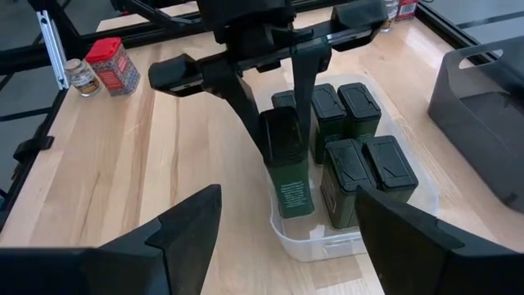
Quick check: width of the red-topped spice container at pixel column 110, row 61? (in centimetres) Digits only.
6.1

farther from camera: the red-topped spice container at pixel column 110, row 61 or the black boxy spice container at pixel column 397, row 181?
red-topped spice container

